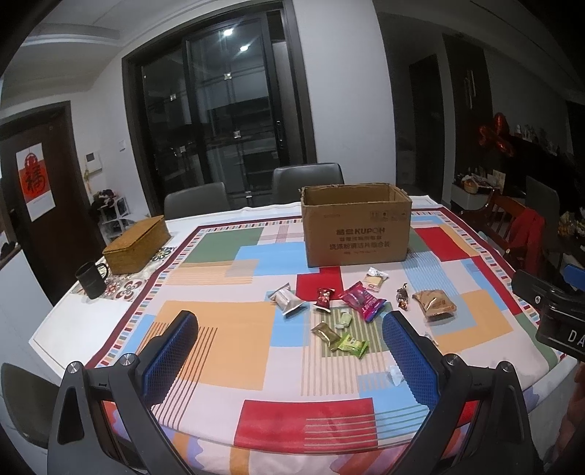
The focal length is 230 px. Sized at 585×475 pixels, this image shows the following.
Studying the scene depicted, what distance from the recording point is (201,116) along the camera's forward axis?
148.3 centimetres

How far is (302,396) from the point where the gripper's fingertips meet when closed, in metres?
0.207

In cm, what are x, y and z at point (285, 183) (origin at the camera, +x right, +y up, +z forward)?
(-2.5, 34.0, 114.0)

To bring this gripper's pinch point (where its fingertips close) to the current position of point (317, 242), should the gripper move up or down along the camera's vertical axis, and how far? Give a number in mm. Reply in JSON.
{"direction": "up", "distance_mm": 47}

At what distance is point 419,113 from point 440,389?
3866 millimetres

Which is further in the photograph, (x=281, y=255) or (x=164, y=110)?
(x=164, y=110)

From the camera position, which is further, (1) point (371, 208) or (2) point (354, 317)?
(1) point (371, 208)

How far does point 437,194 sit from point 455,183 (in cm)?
58.1

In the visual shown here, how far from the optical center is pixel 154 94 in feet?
4.529

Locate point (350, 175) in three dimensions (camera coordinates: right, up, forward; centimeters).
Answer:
(43.8, 53.0, 152.9)

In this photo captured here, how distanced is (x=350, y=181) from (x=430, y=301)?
4.511 feet

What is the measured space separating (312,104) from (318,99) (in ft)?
0.190

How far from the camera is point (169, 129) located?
5.124 feet

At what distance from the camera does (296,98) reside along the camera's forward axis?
1.334 metres

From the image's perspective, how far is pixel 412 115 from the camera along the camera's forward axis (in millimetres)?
2779

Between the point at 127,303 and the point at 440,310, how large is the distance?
702 mm

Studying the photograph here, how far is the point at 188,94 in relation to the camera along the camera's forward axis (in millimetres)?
1367

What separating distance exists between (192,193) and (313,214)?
0.822 m

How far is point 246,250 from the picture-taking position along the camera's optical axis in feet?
2.053

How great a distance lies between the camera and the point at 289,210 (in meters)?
0.858

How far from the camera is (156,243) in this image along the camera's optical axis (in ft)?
2.315

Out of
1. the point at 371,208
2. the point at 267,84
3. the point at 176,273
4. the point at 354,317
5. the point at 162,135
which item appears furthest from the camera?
the point at 162,135

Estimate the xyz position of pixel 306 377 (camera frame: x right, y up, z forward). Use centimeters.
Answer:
(2.3, -18.3, 28.2)

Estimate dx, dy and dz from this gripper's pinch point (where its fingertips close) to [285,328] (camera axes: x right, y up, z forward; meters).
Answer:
(-0.007, -0.101, 0.237)

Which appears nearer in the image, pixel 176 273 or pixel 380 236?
pixel 380 236

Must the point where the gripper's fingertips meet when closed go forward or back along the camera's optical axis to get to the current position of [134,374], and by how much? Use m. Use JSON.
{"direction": "back", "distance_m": 0.072}

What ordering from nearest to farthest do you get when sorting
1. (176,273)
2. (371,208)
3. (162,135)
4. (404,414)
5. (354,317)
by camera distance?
(404,414)
(354,317)
(371,208)
(176,273)
(162,135)
